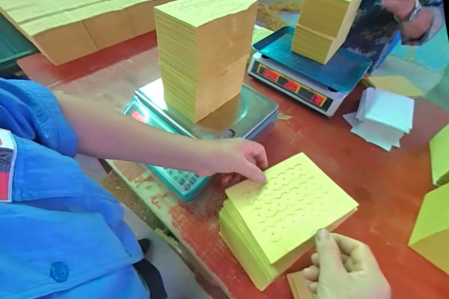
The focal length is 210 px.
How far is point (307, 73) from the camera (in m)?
0.685
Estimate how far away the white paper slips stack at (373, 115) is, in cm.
66.2
